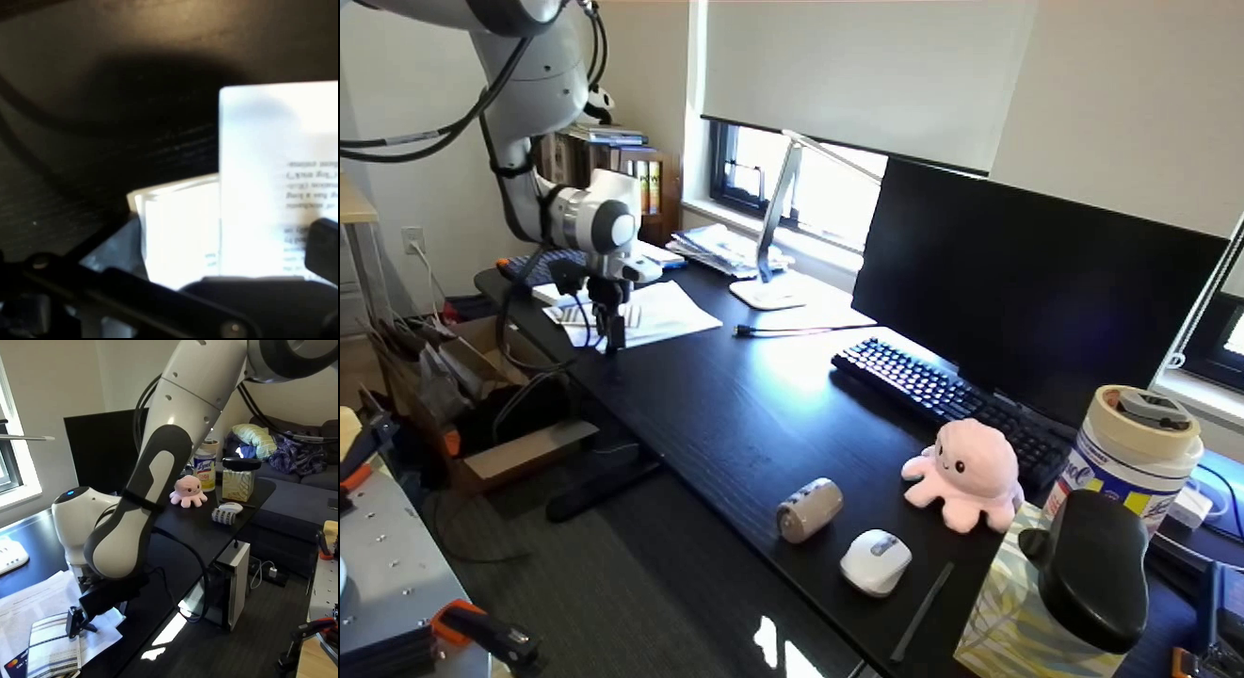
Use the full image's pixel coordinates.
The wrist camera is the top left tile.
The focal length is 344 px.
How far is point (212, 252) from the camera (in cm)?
14.6
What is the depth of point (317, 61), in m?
0.122
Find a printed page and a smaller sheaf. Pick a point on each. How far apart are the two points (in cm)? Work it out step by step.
Printed page: at (336, 164), depth: about 13.4 cm
Smaller sheaf: at (176, 226), depth: about 14.1 cm
Offset across the image: about 6.6 cm
Depth offset = 14.1 - 13.4 = 0.7 cm
Distance = sqrt(offset across the image^2 + depth offset^2) = sqrt(6.6^2 + 0.7^2) = 6.6 cm
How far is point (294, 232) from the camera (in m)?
0.143
